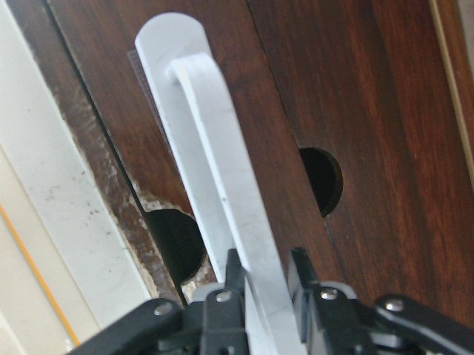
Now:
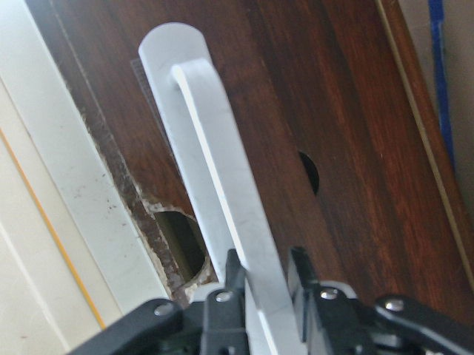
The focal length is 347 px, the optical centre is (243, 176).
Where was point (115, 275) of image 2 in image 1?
[96, 293]
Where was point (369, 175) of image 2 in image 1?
[400, 179]
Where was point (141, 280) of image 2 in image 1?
[128, 299]
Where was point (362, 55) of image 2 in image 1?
[402, 34]
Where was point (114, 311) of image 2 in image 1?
hidden
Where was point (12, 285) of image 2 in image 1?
out of view
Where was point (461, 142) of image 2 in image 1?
out of view
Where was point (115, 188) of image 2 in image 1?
[97, 190]
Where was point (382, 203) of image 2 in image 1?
[412, 211]
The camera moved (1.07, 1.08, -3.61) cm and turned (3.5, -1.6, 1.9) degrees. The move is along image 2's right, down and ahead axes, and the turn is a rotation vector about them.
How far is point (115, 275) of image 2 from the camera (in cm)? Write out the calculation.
In image 1: (96, 293)
Lens distortion: small
Corrected for the turn = (96, 293) rotated by (-3.5, 1.6, -1.9) degrees = (108, 320)
Disparity in y = 320 - 275 = 45 px
Pixels from centre = 320 - 176 = 144 px
Depth = (focal length * move down - pixels from centre * move ahead) / disparity = (347 * 1.08 - 144 * (-3.61)) / 45 = (374.76 - (-519.84)) / 45 = 894.6 / 45 = 19.9 cm
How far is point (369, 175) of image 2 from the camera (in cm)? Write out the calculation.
In image 1: (400, 179)
Lens distortion: small
Corrected for the turn = (400, 179) rotated by (-3.5, 1.6, -1.9) degrees = (413, 195)
Disparity in x = 413 - 369 = 44 px
Pixels from centre = 413 - 243 = 170 px
Depth = (focal length * move right - pixels from centre * move ahead) / disparity = (347 * 1.07 - 170 * (-3.61)) / 44 = (371.29 - (-613.7)) / 44 = 984.99 / 44 = 22.4 cm
